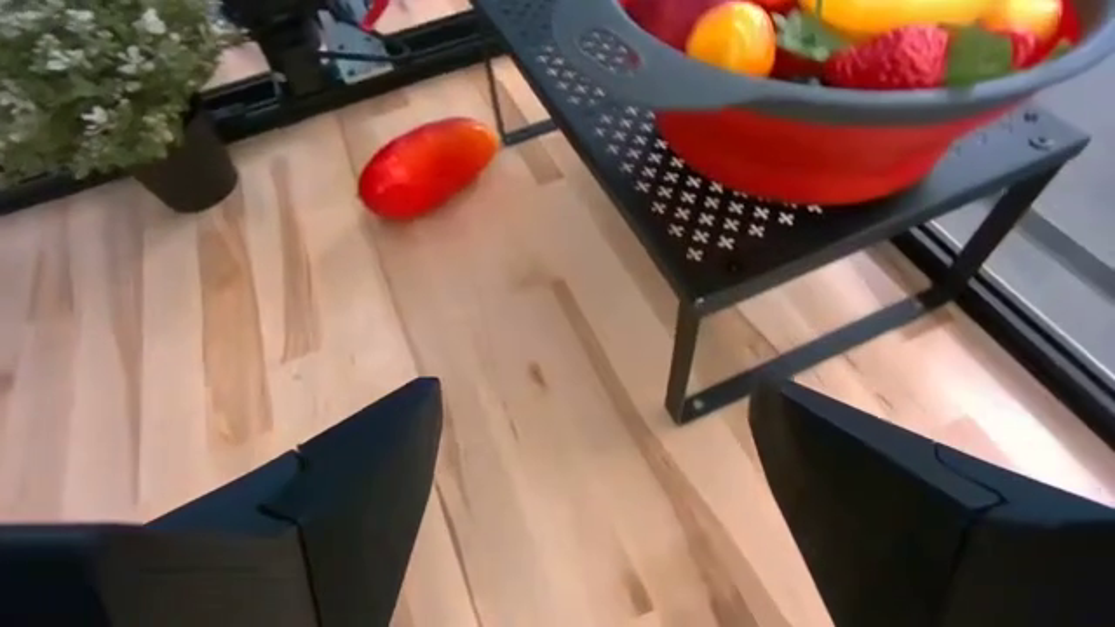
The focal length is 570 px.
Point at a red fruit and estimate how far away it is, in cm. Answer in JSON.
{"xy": [436, 157], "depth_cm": 44.3}
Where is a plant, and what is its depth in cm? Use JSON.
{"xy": [107, 60], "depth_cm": 36.0}
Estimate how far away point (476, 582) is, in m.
0.305
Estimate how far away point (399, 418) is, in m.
0.085
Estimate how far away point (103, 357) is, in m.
0.413
